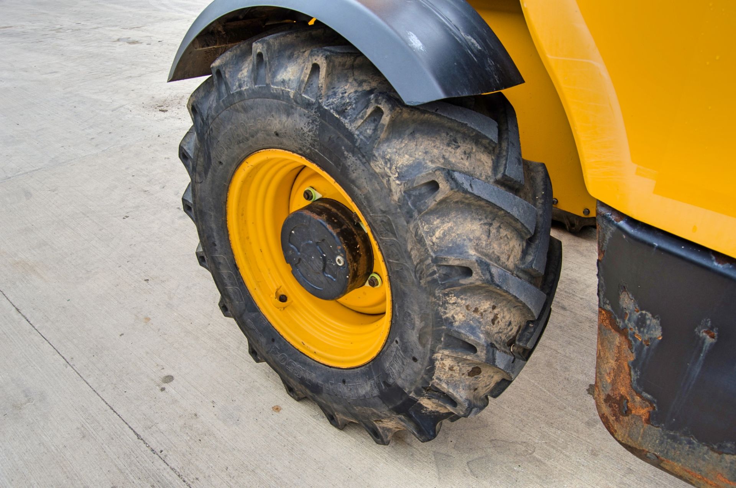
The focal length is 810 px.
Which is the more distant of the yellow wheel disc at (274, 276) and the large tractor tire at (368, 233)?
the yellow wheel disc
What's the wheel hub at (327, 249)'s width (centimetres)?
24.6cm
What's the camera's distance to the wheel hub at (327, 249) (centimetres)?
205.8cm
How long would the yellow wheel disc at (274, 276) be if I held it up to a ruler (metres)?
0.657m
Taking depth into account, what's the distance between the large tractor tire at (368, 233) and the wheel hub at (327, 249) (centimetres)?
12.1cm
